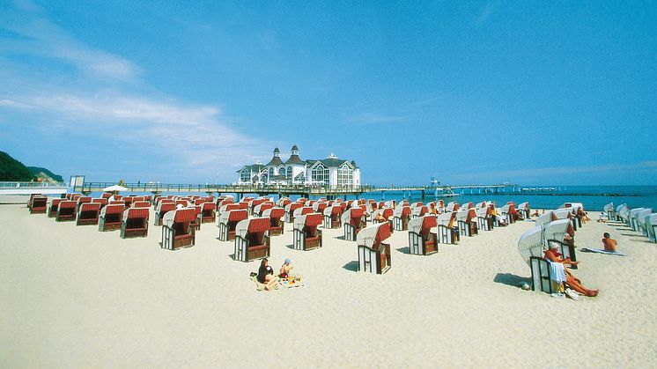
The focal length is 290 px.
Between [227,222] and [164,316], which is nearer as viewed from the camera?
[164,316]

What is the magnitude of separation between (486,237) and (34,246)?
1895 centimetres

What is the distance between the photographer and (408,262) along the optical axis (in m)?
9.50

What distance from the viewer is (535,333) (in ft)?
15.8

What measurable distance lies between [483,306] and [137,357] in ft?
19.9

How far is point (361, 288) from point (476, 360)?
10.6 feet

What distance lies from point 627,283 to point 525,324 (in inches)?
183

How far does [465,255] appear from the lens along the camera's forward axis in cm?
1047

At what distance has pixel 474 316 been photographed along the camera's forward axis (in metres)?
5.43

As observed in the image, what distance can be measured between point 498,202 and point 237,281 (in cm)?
7443

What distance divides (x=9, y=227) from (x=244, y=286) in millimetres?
15789

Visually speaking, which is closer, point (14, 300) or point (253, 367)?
point (253, 367)

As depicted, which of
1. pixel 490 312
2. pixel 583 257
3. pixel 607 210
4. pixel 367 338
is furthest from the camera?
pixel 607 210

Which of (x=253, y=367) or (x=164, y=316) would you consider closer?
(x=253, y=367)

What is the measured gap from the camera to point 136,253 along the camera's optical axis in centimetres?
1020

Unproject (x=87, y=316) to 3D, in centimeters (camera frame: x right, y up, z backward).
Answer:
(-427, -234, -520)

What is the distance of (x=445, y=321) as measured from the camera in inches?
205

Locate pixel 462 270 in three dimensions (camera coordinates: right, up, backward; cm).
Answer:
(392, -252, -855)

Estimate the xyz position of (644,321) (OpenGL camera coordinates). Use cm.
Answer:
(566, -245, -525)

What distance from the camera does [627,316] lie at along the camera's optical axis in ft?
17.8

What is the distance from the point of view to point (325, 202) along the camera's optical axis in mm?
19984

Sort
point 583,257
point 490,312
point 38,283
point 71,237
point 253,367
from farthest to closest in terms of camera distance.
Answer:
point 71,237 → point 583,257 → point 38,283 → point 490,312 → point 253,367

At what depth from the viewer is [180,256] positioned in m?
9.85
